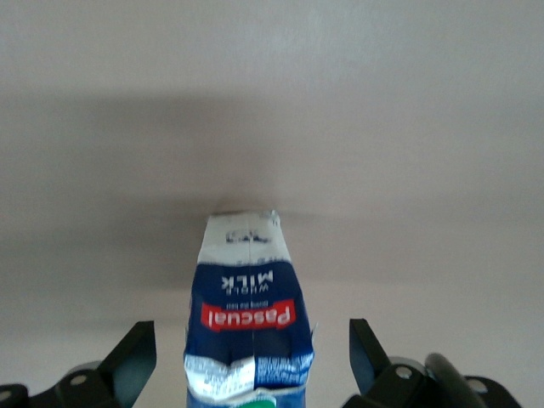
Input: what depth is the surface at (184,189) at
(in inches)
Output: The surface at (184,189) sits about 13.0 in away.
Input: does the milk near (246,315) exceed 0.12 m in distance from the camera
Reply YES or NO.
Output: YES
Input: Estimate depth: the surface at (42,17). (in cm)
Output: Estimated at 26.6 cm.
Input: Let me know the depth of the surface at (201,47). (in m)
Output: About 0.282 m.
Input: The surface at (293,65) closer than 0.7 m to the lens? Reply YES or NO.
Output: YES
